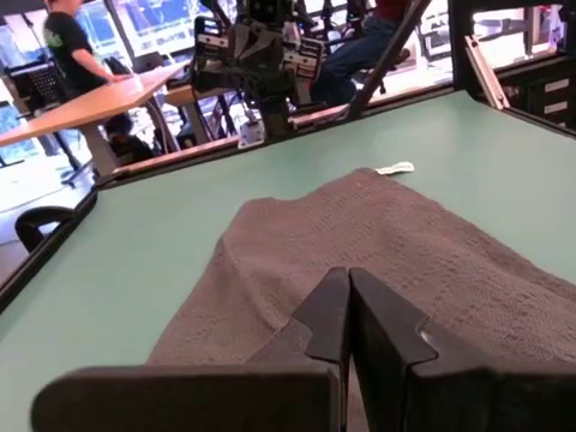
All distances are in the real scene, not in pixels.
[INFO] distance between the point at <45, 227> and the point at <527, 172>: 776 mm
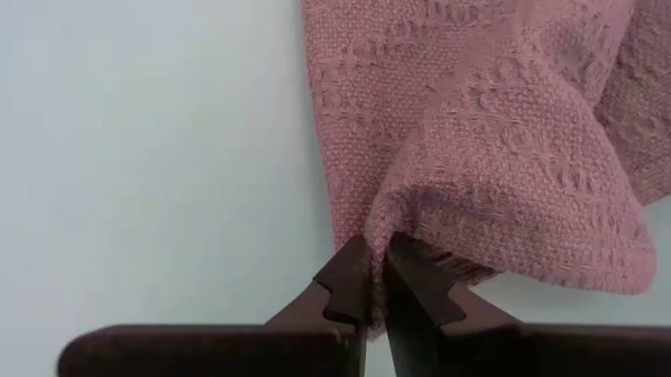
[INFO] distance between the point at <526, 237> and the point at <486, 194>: 17 mm
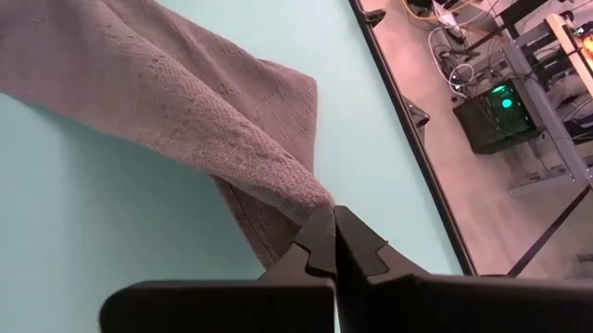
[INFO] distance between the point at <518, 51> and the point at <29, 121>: 3515 mm
